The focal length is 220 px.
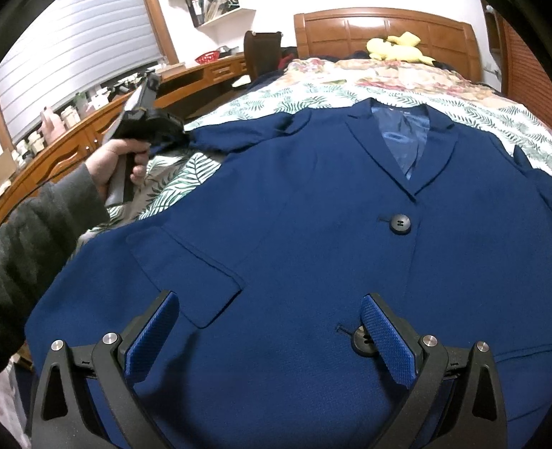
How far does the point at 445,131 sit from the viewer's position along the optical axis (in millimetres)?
273

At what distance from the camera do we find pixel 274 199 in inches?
8.69

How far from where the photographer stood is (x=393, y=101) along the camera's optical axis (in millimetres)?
457

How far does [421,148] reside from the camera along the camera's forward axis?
10.12 inches

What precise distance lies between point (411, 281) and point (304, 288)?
75mm

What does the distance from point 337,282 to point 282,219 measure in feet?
0.263

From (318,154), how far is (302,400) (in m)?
0.266

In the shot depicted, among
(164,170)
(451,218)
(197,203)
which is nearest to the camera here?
(451,218)

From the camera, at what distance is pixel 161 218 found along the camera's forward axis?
21.8cm

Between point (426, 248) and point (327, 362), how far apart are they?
0.372 ft

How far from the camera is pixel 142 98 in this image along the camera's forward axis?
248 millimetres

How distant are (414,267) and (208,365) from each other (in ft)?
0.501

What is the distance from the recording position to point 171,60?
4.254 ft

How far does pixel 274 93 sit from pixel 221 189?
648mm

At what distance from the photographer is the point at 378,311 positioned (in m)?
0.088

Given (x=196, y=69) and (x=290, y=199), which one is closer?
(x=290, y=199)

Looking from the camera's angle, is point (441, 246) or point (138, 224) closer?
point (441, 246)

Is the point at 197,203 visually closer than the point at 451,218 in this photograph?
No

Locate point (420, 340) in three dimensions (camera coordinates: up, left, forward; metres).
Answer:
(-0.044, -0.057, 0.063)

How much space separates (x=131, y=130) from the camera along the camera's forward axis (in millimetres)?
236

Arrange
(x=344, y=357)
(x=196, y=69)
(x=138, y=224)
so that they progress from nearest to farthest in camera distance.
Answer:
(x=344, y=357) < (x=138, y=224) < (x=196, y=69)

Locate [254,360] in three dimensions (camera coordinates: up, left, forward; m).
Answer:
(-0.078, 0.012, 0.109)

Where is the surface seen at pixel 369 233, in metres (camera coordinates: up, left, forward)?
(-0.007, -0.075, 0.167)
